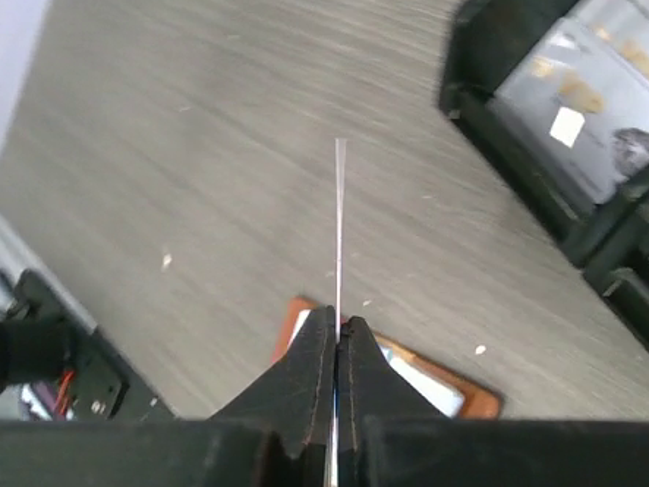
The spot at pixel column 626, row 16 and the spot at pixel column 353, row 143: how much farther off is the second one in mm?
105
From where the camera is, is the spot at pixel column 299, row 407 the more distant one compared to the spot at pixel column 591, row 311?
no
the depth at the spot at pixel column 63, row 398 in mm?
538
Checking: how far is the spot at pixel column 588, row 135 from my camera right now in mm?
284
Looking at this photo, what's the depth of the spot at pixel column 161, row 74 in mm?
503
